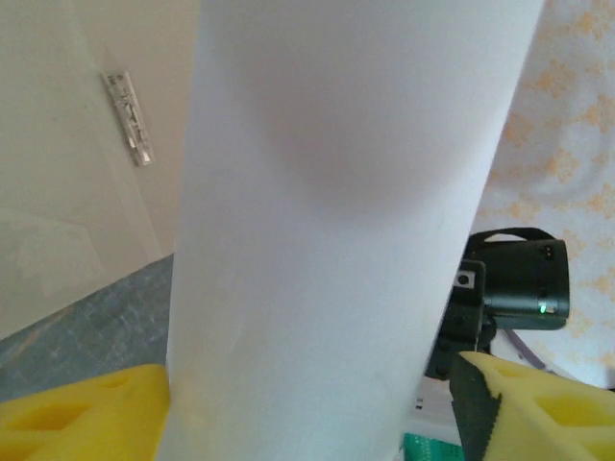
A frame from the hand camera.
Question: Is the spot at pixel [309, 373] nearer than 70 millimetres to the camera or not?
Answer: no

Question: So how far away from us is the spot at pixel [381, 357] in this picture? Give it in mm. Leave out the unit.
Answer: 87

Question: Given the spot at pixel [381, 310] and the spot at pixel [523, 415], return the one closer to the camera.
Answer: spot at pixel [523, 415]

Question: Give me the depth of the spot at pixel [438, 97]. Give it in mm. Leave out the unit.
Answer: 68

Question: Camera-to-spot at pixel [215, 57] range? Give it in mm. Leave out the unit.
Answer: 68

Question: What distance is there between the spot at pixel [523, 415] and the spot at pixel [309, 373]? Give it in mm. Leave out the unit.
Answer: 41

